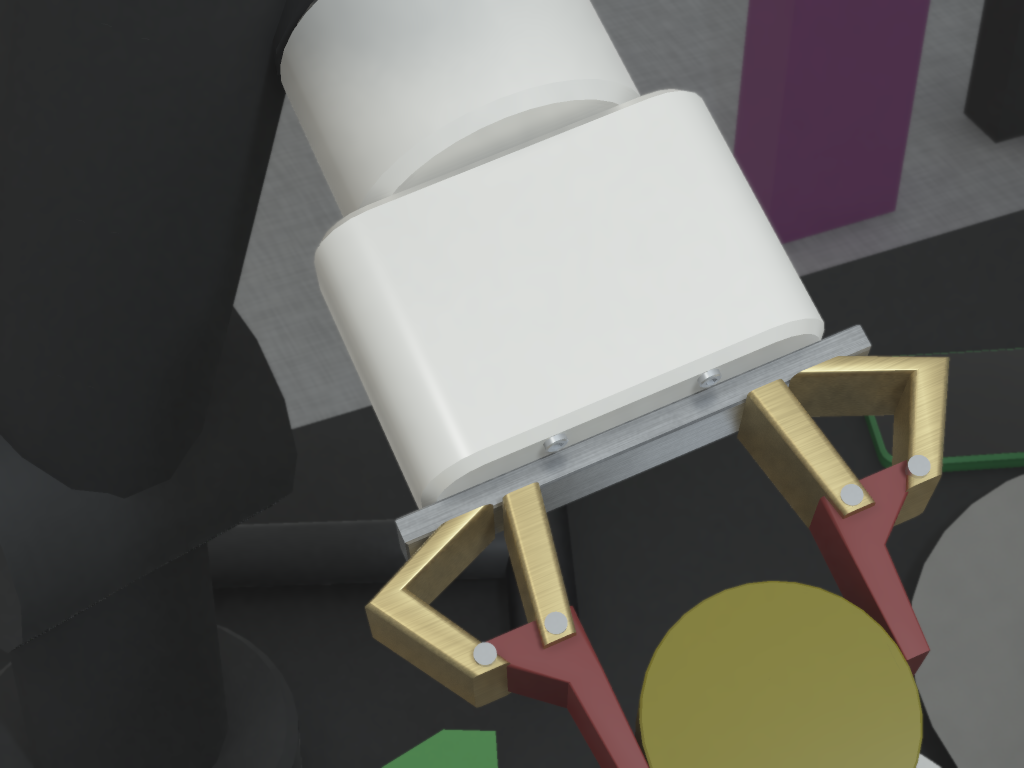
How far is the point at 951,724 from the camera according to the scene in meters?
0.79

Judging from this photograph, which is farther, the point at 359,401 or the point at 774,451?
the point at 359,401

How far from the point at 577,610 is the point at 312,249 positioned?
4.460 feet

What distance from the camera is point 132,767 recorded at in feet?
2.38

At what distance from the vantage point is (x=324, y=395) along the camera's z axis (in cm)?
200.0

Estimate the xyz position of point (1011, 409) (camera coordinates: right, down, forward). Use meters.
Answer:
(0.215, 0.011, 0.936)

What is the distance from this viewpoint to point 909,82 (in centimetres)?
210.2

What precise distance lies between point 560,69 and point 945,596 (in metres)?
0.45

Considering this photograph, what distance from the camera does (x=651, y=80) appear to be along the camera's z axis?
238.6 cm

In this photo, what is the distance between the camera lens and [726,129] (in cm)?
232.0

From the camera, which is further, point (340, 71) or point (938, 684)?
point (938, 684)

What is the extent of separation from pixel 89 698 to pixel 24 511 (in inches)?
4.20

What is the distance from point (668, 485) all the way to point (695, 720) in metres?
0.50

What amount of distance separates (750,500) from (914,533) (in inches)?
2.69

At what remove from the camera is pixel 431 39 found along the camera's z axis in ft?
1.47

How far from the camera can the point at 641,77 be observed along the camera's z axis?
2.39m

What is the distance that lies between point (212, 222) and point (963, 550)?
16.89 inches

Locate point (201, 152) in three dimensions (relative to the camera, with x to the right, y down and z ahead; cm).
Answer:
(-7.1, -5.3, 49.8)

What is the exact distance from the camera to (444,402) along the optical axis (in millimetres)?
432

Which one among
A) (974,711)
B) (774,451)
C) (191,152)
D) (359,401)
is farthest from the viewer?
(359,401)

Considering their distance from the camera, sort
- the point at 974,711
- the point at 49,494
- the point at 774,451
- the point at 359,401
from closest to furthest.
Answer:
the point at 774,451
the point at 49,494
the point at 974,711
the point at 359,401

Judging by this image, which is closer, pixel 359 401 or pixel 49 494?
pixel 49 494

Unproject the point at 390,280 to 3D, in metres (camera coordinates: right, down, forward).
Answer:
(-0.025, -0.021, 0.442)
